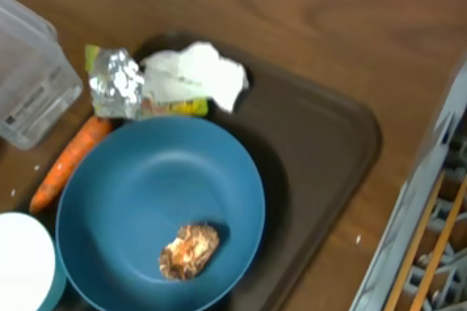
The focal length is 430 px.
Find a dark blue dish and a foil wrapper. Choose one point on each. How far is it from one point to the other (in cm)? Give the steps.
Dark blue dish: pixel (168, 176), depth ≈ 45.5 cm
Foil wrapper: pixel (116, 78), depth ≈ 47.9 cm
Gap across the image ≈ 12.8 cm
Depth gap = 47.9 - 45.5 = 2.4 cm
Straight-line distance = sqrt(gap across the image^2 + depth gap^2) = sqrt(12.8^2 + 2.4^2) = 13.0 cm
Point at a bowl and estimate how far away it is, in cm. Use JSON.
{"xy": [4, 251], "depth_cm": 45.1}
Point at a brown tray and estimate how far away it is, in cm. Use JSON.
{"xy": [304, 130], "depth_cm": 44.4}
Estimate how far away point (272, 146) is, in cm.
44.5
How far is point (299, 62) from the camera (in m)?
0.476
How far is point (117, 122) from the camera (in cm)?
48.9
